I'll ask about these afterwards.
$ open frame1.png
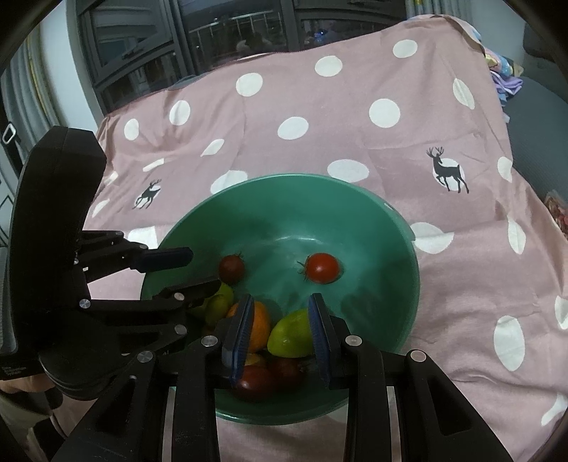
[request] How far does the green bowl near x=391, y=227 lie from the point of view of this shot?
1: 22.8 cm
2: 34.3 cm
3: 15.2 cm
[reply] 3
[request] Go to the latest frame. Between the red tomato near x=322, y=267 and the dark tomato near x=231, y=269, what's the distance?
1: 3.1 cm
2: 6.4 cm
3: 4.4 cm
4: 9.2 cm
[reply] 4
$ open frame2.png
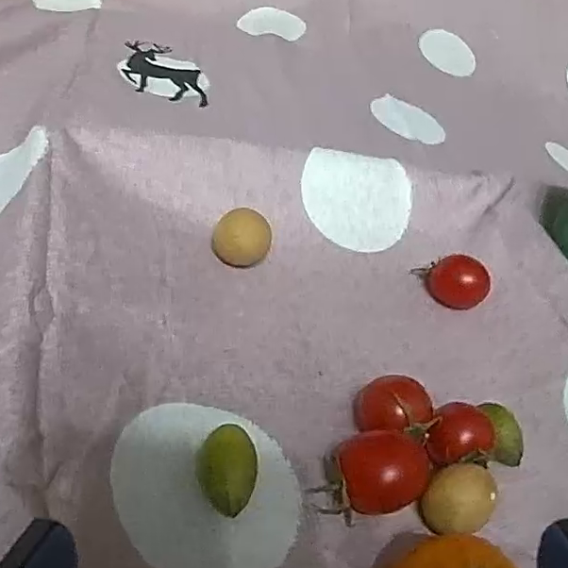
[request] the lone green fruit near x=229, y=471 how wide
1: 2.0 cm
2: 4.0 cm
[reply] 1
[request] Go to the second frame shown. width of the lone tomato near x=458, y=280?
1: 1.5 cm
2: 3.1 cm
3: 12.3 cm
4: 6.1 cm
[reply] 2
